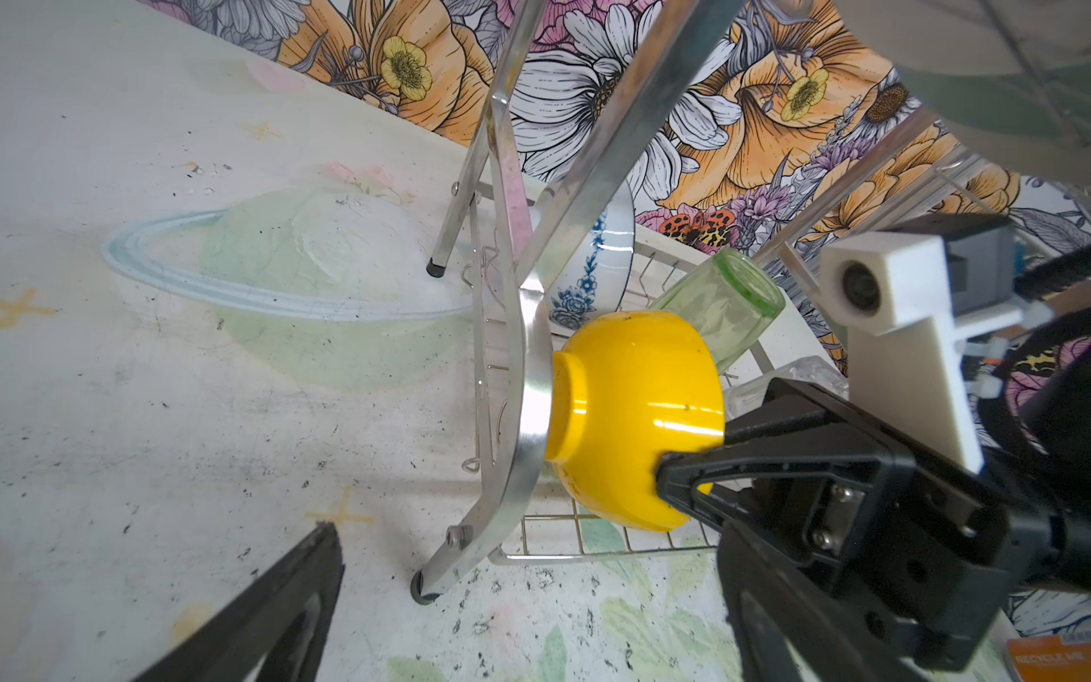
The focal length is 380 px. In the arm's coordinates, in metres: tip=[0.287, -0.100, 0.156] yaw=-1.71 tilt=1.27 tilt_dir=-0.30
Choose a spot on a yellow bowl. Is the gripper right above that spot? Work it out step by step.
Yellow bowl: at (638, 396)
Going straight down, the gripper lands at: (390, 636)
Error right in the image ~ 0.059 m
Error up in the image ~ 0.067 m
Image right, in the arm's axes = (cos(yaw), sin(yaw)) = (cos(-1.71), sin(-1.71)) = (-0.139, -0.990)
Image up, in the arm's axes = (-sin(yaw), cos(yaw)) = (0.990, -0.139)
Move = error right * image right + error up * image up = 0.059 * (-0.139, -0.990) + 0.067 * (0.990, -0.139) = (0.058, -0.068) m
Target = tip + move = (0.287, -0.100) + (0.058, -0.068) = (0.345, -0.168) m
Length of the move = sqrt(0.058**2 + (-0.068)**2) = 0.089 m
Lined up (within 0.02 m)? 0.089 >= 0.02, so no
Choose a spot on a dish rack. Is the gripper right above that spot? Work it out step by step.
Dish rack: at (517, 342)
Going straight down, the gripper lands at: (390, 636)
Error right in the image ~ -0.005 m, ignoring height (the point only appears right of the landing spot because of the viewpoint)
Error up in the image ~ 0.061 m
Image right, in the arm's axes = (cos(yaw), sin(yaw)) = (cos(-1.71), sin(-1.71)) = (-0.139, -0.990)
Image up, in the arm's axes = (-sin(yaw), cos(yaw)) = (0.990, -0.139)
Move = error right * image right + error up * image up = -0.005 * (-0.139, -0.990) + 0.061 * (0.990, -0.139) = (0.061, -0.004) m
Target = tip + move = (0.287, -0.100) + (0.061, -0.004) = (0.348, -0.104) m
Length of the move = sqrt(0.061**2 + (-0.004)**2) = 0.061 m
Lined up (within 0.02 m)? 0.061 >= 0.02, so no
